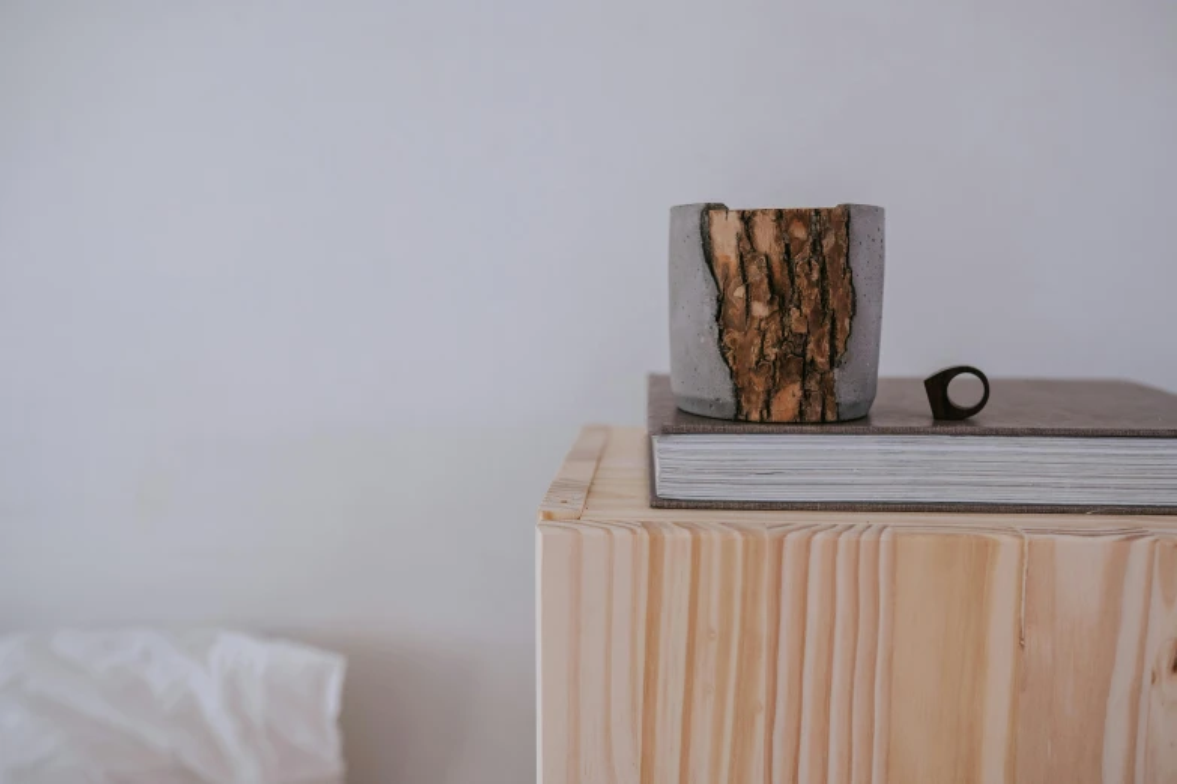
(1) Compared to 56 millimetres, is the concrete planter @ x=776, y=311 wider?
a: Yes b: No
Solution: a
